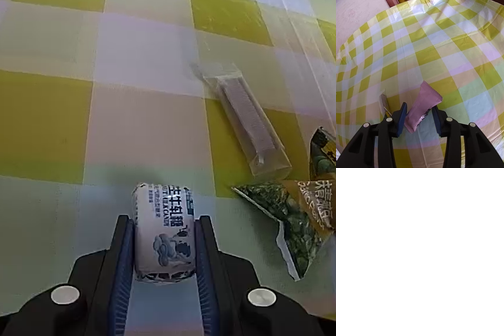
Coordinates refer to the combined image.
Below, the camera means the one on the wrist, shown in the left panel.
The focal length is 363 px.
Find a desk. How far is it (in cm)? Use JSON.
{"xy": [22, 124], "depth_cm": 15.0}
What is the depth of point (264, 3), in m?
0.261
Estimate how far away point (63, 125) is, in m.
0.155
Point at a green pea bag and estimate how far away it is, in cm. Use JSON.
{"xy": [316, 212], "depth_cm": 13.8}
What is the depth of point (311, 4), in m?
0.282
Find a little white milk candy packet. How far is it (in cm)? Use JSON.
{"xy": [163, 240], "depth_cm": 11.5}
